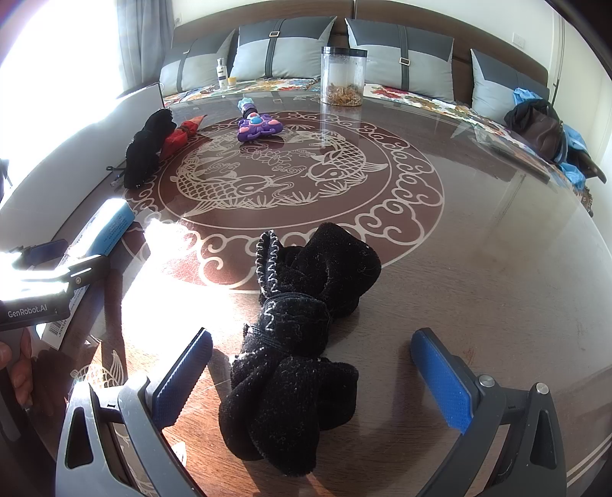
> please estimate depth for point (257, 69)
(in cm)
89.4
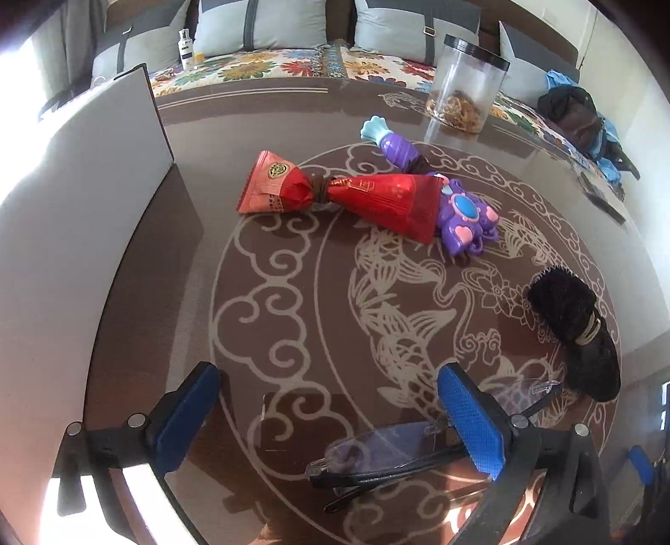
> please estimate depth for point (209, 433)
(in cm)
9.2
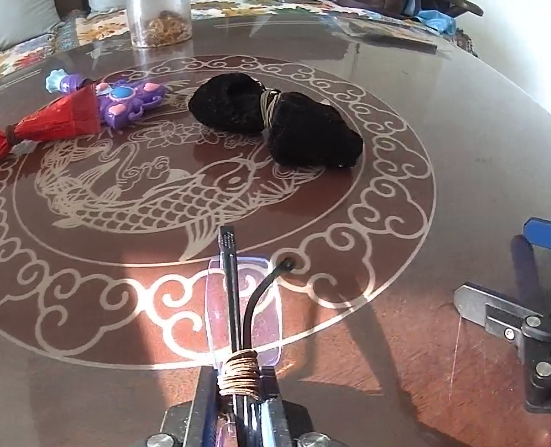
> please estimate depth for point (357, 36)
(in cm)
46.7
